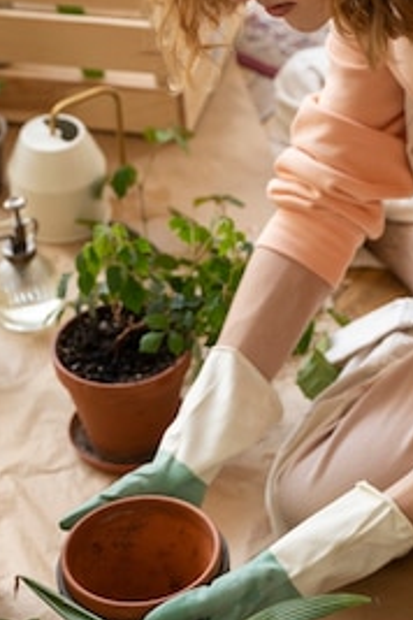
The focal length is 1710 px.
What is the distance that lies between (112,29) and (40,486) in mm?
702

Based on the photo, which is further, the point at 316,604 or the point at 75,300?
the point at 75,300

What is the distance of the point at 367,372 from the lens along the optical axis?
1956 millimetres

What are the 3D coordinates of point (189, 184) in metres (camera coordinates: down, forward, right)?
(-0.18, 2.40, -0.02)

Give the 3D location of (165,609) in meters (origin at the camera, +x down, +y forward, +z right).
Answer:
(0.28, 1.60, -0.04)

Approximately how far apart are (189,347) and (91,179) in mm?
386

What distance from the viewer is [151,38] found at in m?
2.34

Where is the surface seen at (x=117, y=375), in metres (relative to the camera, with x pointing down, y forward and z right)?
(0.07, 1.95, -0.10)

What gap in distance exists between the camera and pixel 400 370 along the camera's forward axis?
1924mm

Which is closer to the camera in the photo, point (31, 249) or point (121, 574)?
point (121, 574)

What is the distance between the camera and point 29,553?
1892 mm

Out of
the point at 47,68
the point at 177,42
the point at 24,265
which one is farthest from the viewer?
the point at 47,68

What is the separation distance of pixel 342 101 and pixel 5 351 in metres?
0.56

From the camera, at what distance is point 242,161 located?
2.43 m

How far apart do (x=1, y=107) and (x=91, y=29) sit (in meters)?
0.22

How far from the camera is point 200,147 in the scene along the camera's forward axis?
8.06 ft

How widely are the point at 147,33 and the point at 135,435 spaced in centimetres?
64

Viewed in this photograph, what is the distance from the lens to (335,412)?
193 centimetres

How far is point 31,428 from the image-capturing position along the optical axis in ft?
6.75

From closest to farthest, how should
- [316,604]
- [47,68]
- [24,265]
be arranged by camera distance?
1. [316,604]
2. [24,265]
3. [47,68]

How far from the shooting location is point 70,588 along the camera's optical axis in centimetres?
166

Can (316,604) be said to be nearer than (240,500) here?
Yes

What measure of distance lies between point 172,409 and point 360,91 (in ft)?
1.39
